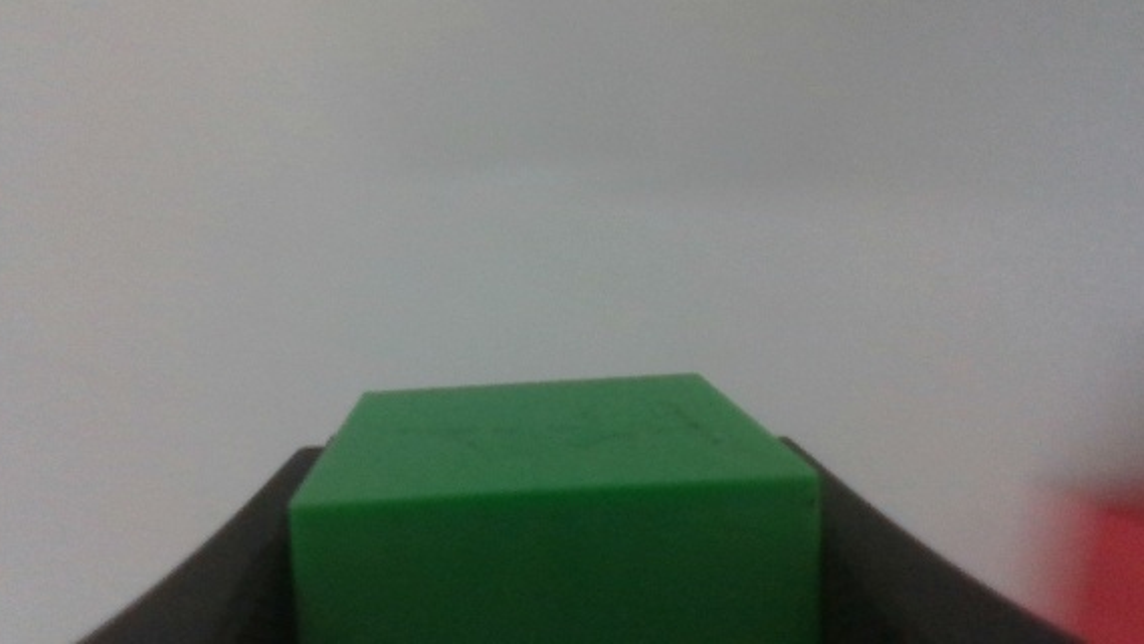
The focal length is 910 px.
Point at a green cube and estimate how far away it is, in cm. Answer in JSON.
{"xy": [578, 512], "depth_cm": 8.7}
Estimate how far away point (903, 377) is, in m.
0.239
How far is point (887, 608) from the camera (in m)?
0.077
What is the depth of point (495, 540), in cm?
8.7
